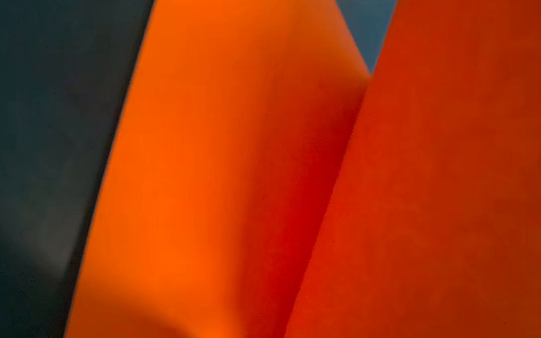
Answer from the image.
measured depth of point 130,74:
5.1 cm.
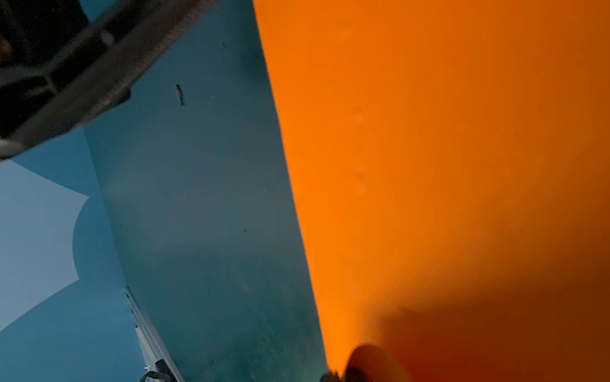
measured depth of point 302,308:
13.4 cm.
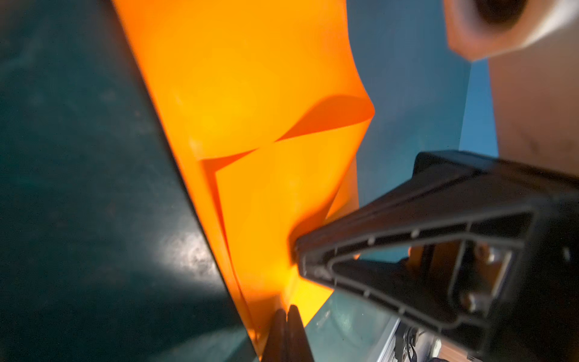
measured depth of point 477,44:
6.7 cm.
